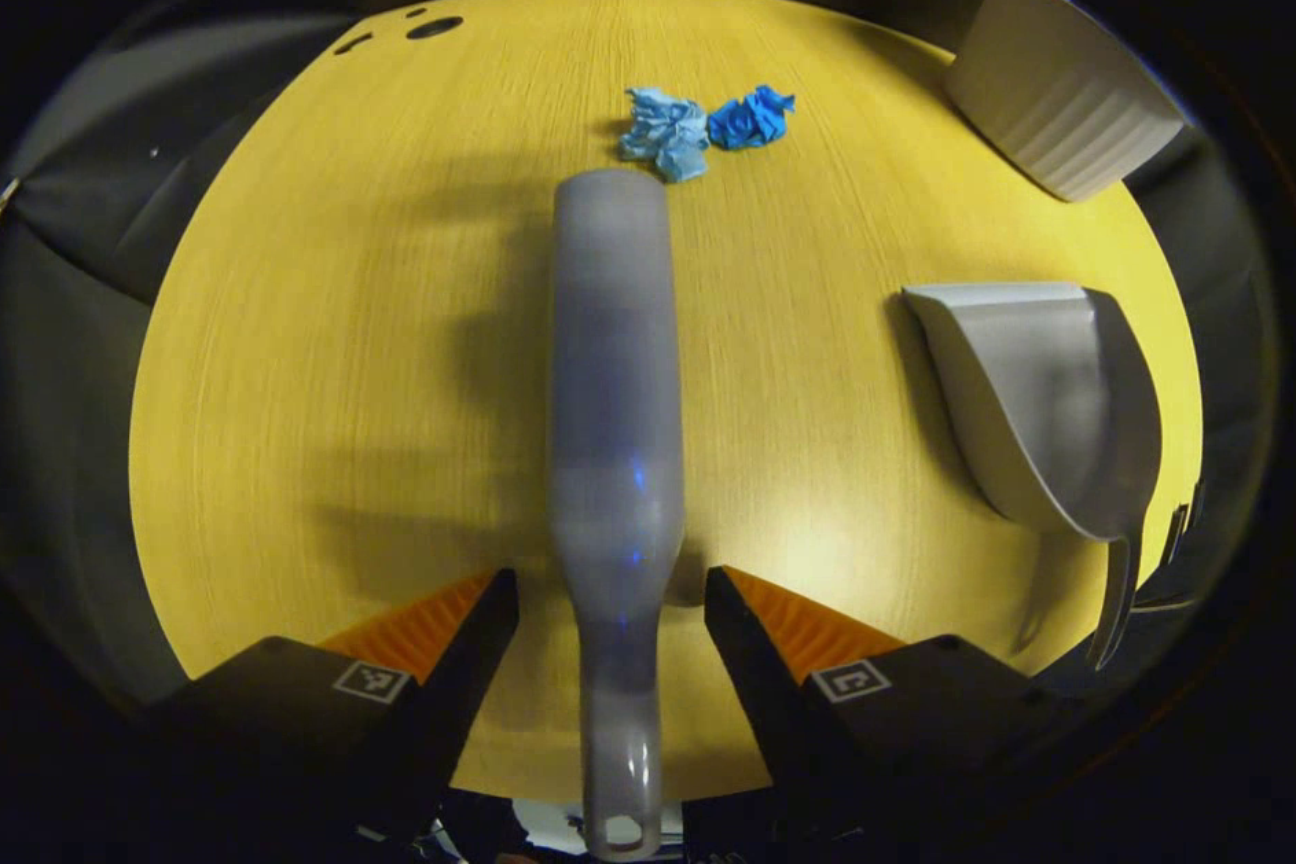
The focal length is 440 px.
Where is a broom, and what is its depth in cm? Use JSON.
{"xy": [615, 425], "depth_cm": 11.5}
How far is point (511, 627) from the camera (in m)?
0.127
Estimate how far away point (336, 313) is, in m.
0.171
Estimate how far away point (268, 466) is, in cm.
15.6
